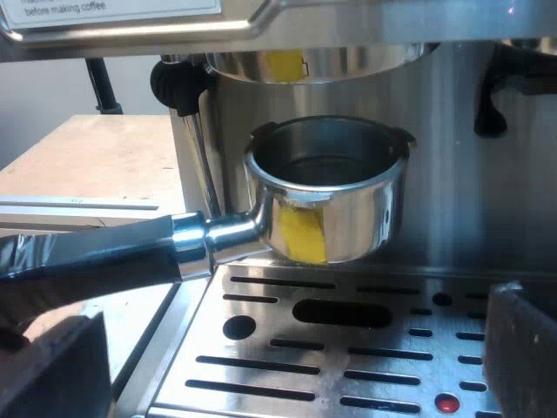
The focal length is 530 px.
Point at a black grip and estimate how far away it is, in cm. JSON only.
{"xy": [178, 87], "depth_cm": 27.7}
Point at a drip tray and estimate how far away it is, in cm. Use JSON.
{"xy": [348, 366], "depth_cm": 26.7}
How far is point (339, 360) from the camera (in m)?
0.271
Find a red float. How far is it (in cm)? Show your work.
Location: (446, 403)
Edge pixels: (435, 403), (459, 403)
Size in pixels = 459 − 435 = 24 px
True size ≈ 1.0 cm
Distance = focal length × true size / size in pixels = 530 × 1.0 / 24 = 22.1 cm
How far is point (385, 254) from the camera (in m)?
0.323
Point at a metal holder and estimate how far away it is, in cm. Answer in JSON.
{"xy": [326, 205], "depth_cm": 17.9}
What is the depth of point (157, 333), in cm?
30.8
